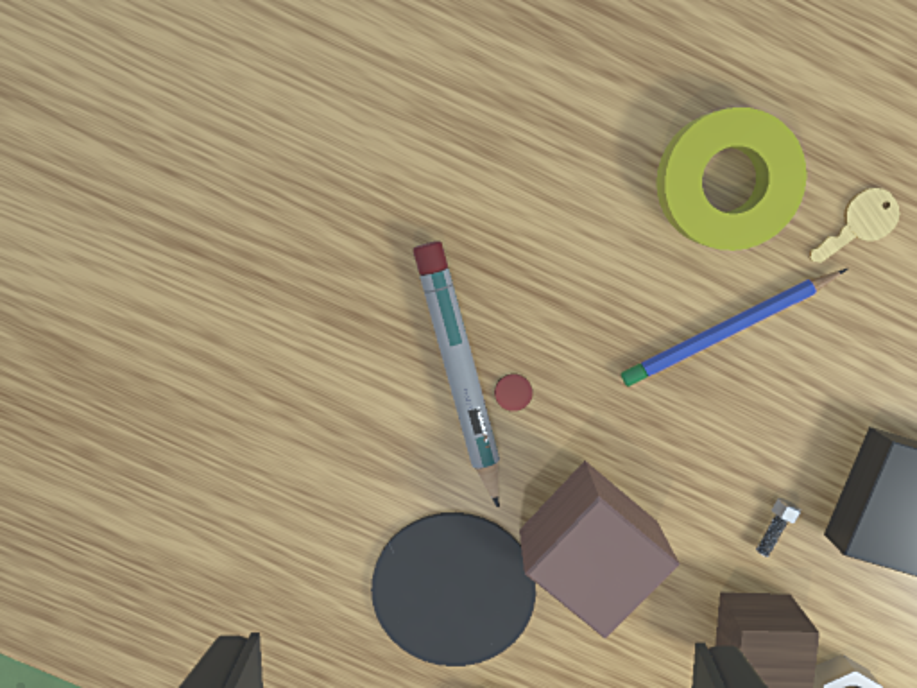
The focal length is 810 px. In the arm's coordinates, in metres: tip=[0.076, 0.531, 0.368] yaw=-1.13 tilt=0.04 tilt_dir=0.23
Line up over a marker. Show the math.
Marker: pixel (459, 362)
Where the gripper would land: (475, 358)
Offset right in the image ~ -0.008 m
Offset up in the image ~ 0.000 m
Image right, in the arm's axes = (cos(yaw), sin(yaw)) = (cos(-1.13), sin(-1.13)) = (0.427, -0.904)
Image up, in the arm's axes = (-sin(yaw), cos(yaw)) = (0.904, 0.427)
Move = offset right * image right + offset up * image up = -0.008 * (0.427, -0.904) + 0.000 * (0.904, 0.427) = (-0.003, 0.007) m
Target = tip + move = (0.076, 0.531) + (-0.003, 0.007) = (0.073, 0.538) m
Length of the move = sqrt((-0.003)**2 + 0.007**2) = 0.008 m
Already lined up (within 0.02 m)? 0.008 < 0.02, so yes
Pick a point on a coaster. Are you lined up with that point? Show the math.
Coaster: pixel (452, 590)
Where the gripper would land: (475, 358)
Offset right in the image ~ -0.011 m
Offset up in the image ~ -0.131 m
Image right, in the arm's axes = (cos(yaw), sin(yaw)) = (cos(-1.13), sin(-1.13)) = (0.427, -0.904)
Image up, in the arm's axes = (-sin(yaw), cos(yaw)) = (0.904, 0.427)
Move = offset right * image right + offset up * image up = -0.011 * (0.427, -0.904) + (-0.131) * (0.904, 0.427) = (-0.123, -0.046) m
Target = tip + move = (0.076, 0.531) + (-0.123, -0.046) = (-0.047, 0.485) m
Length of the move = sqrt((-0.123)**2 + (-0.046)**2) = 0.131 m
Lined up (within 0.02 m)? 0.131 >= 0.02, so no
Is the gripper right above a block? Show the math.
Block: pixel (595, 550)
Where the gripper would land: (475, 358)
Offset right in the image ~ 0.060 m
Offset up in the image ~ -0.082 m
Image right, in the arm's axes = (cos(yaw), sin(yaw)) = (cos(-1.13), sin(-1.13)) = (0.427, -0.904)
Image up, in the arm's axes = (-sin(yaw), cos(yaw)) = (0.904, 0.427)
Move = offset right * image right + offset up * image up = 0.060 * (0.427, -0.904) + (-0.082) * (0.904, 0.427) = (-0.049, -0.089) m
Target = tip + move = (0.076, 0.531) + (-0.049, -0.089) = (0.027, 0.442) m
Length of the move = sqrt((-0.049)**2 + (-0.089)**2) = 0.102 m
Lined up (within 0.02 m)? 0.102 >= 0.02, so no
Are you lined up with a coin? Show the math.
Coin: pixel (513, 393)
Where the gripper would land: (475, 358)
Offset right in the image ~ 0.021 m
Offset up in the image ~ -0.019 m
Image right, in the arm's axes = (cos(yaw), sin(yaw)) = (cos(-1.13), sin(-1.13)) = (0.427, -0.904)
Image up, in the arm's axes = (-sin(yaw), cos(yaw)) = (0.904, 0.427)
Move = offset right * image right + offset up * image up = 0.021 * (0.427, -0.904) + (-0.019) * (0.904, 0.427) = (-0.008, -0.027) m
Target = tip + move = (0.076, 0.531) + (-0.008, -0.027) = (0.068, 0.504) m
Length of the move = sqrt((-0.008)**2 + (-0.027)**2) = 0.028 m
Lined up (within 0.02 m)? 0.028 >= 0.02, so no
